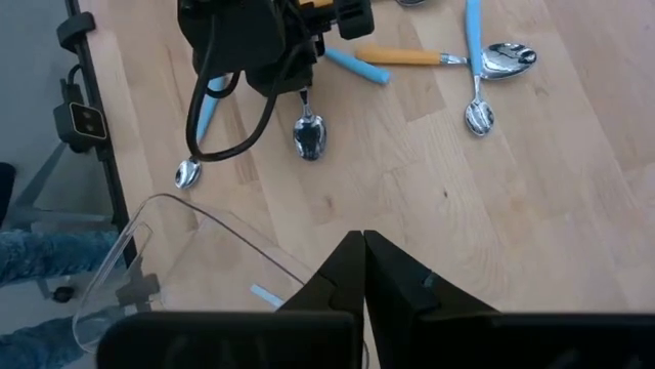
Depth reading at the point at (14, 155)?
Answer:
1484 mm
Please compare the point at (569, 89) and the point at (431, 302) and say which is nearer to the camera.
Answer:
the point at (431, 302)
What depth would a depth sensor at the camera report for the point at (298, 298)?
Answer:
63 mm
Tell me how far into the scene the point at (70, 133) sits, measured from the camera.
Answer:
397 mm
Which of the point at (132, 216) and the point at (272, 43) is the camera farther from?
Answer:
the point at (132, 216)
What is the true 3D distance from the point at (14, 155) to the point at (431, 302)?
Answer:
2036 mm
